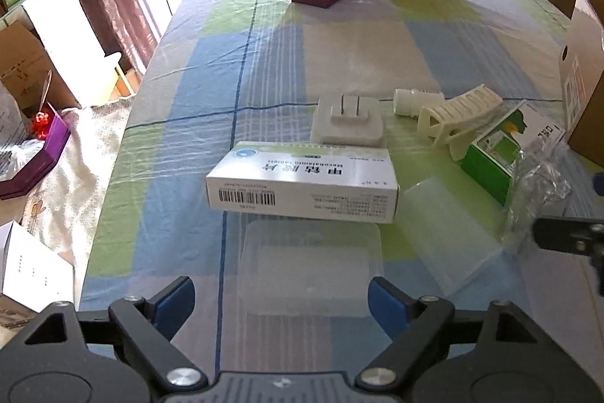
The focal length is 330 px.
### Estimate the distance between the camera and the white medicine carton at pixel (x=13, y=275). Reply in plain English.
The white medicine carton at pixel (x=13, y=275) is at a depth of 14 inches.

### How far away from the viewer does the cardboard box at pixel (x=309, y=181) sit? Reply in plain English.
The distance between the lens and the cardboard box at pixel (x=309, y=181) is 8 inches.

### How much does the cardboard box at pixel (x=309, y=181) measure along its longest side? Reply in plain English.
The real-world length of the cardboard box at pixel (x=309, y=181) comes to approximately 5 inches.

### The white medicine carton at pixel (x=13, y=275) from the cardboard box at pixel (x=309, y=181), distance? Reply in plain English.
Measured in 3D, the distance from the white medicine carton at pixel (x=13, y=275) to the cardboard box at pixel (x=309, y=181) is 18 inches.

